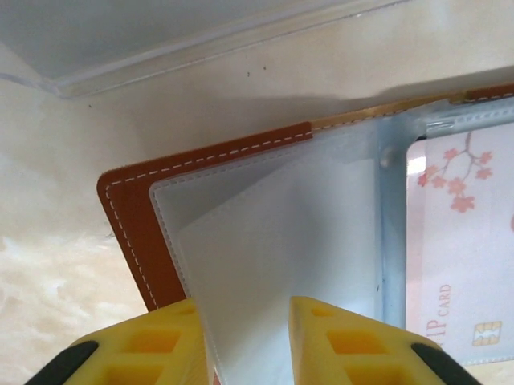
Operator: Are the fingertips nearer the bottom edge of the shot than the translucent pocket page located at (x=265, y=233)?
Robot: Yes.
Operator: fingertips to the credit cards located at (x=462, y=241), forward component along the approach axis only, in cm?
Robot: It's 0.7 cm.
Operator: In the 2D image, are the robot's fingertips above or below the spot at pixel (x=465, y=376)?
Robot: In the 2D image, the robot's fingertips are above the spot at pixel (x=465, y=376).
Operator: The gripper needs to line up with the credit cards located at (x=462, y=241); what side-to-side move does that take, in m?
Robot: Close to 0.061 m right.
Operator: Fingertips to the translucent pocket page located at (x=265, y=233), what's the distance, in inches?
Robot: About 1.0 in.
